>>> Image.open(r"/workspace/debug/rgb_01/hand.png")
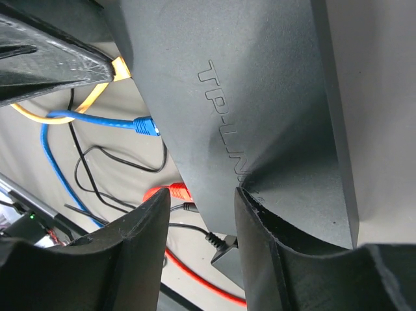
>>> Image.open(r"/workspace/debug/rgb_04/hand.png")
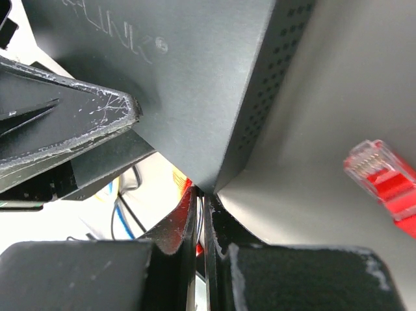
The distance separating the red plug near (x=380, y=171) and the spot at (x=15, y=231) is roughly 940 mm.
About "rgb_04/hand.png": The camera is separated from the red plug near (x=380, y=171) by 80 mm.
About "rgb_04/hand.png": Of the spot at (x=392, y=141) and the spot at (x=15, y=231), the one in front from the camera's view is the spot at (x=392, y=141).
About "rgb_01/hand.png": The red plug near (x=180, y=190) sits 202 mm from the camera.
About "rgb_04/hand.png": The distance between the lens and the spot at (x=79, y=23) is 124 mm.
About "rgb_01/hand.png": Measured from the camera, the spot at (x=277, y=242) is 72 mm away.
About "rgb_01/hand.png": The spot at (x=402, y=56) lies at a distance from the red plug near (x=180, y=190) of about 157 mm.
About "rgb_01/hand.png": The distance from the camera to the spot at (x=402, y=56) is 98 mm.
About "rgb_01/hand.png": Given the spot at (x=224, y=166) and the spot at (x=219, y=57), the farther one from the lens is the spot at (x=224, y=166).
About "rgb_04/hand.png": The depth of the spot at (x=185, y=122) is 99 mm.
